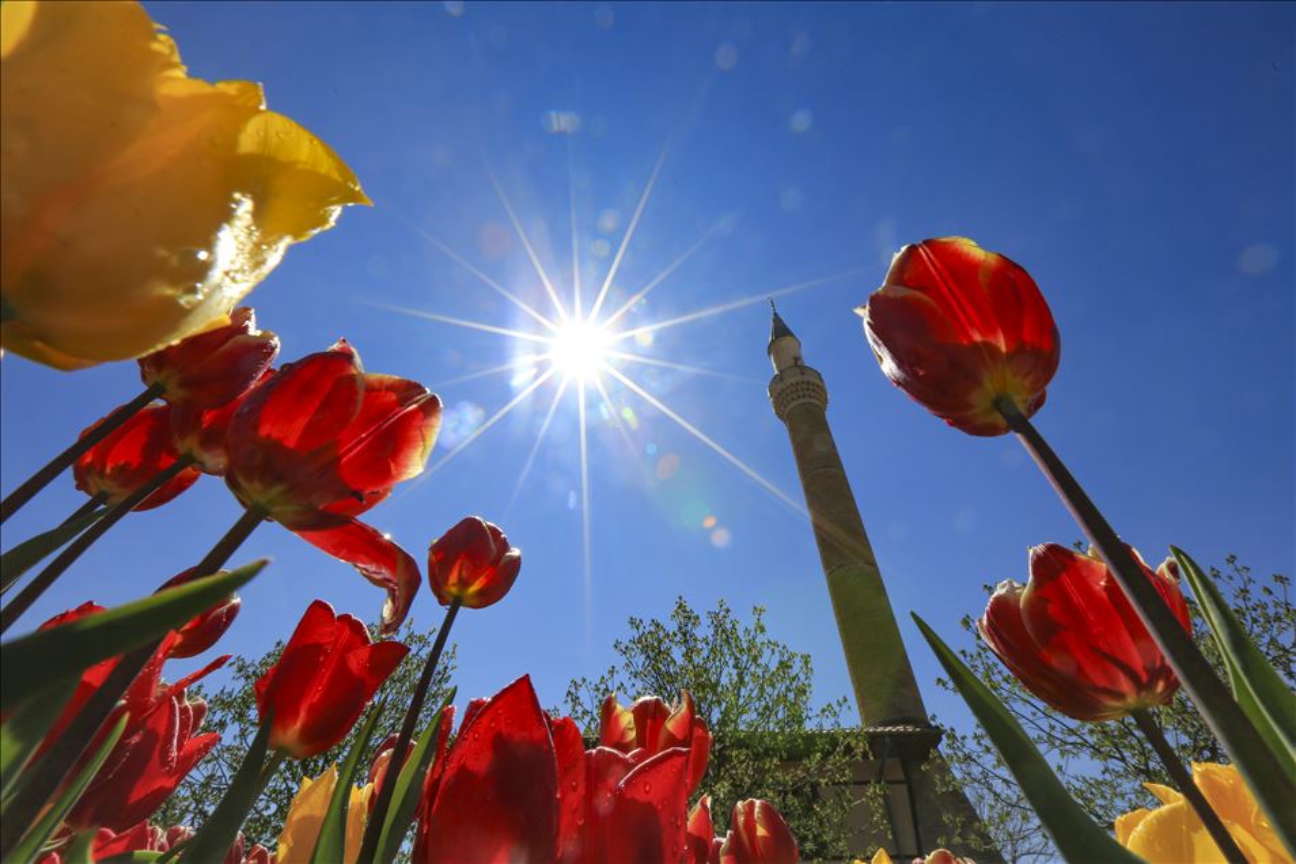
In this image, the depth of the tulip bud at pixel [336, 459] is roughly 26.2 centimeters.
The tulip petal at pixel [298, 667] is farther from the camera than the spot at [235, 129] by 13.3 centimeters.
Of the spot at [329, 465] and the spot at [325, 651], the one sitting further away is the spot at [325, 651].
As the crow flies, the spot at [329, 465] to the tulip petal at pixel [298, 667] is 9.1 centimeters.
The spot at [65, 41] sits 15.9 centimeters from the camera.
